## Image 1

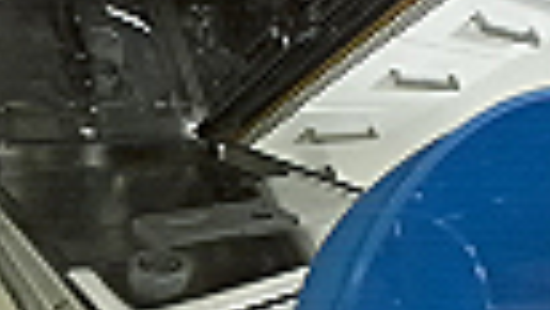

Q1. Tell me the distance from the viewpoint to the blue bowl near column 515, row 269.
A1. Measured from the camera, the blue bowl near column 515, row 269 is 22.7 cm away.

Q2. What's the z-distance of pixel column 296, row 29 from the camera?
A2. Along the camera's viewing axis, pixel column 296, row 29 is 93.3 cm out.

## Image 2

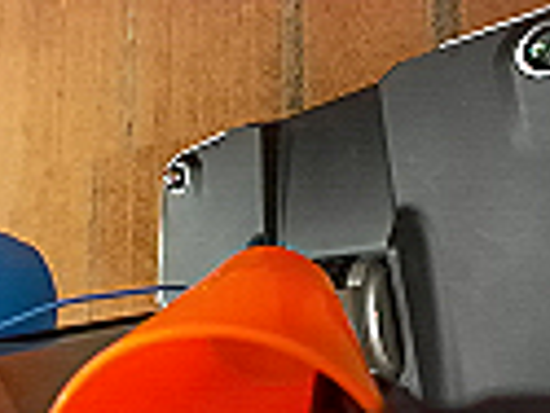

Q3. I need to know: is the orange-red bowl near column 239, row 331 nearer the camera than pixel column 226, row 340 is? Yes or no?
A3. yes

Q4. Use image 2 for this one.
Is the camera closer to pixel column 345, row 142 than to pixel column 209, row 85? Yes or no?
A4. yes

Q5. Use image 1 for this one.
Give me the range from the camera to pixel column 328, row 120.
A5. The camera sees pixel column 328, row 120 at a depth of 114.3 cm.

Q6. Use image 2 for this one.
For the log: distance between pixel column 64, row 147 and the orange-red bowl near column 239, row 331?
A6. The actual distance between pixel column 64, row 147 and the orange-red bowl near column 239, row 331 is close to 157.0 cm.

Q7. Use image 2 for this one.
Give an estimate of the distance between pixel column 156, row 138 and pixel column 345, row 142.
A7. Measured in 3D, the distance from pixel column 156, row 138 to pixel column 345, row 142 is 76.8 cm.

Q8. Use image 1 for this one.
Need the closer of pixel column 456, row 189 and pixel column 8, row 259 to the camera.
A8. For pixel column 456, row 189 versus pixel column 8, row 259, closer to the camera is pixel column 456, row 189.

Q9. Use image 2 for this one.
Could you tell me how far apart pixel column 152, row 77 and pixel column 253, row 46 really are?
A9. The distance separating pixel column 152, row 77 and pixel column 253, row 46 is roughly 38.0 cm.

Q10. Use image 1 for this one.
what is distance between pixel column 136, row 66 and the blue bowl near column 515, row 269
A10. The straight-line distance between pixel column 136, row 66 and the blue bowl near column 515, row 269 is 81.7 cm.

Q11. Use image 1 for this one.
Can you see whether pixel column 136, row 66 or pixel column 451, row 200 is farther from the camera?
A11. Looking at pixel column 136, row 66 and pixel column 451, row 200, the one further back is pixel column 136, row 66.

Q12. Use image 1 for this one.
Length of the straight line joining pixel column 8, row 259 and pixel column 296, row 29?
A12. distance from pixel column 8, row 259 to pixel column 296, row 29 is roughly 65.9 cm

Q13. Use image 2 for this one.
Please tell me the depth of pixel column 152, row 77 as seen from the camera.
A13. In camera coordinates, pixel column 152, row 77 has a depth of 120.7 cm.

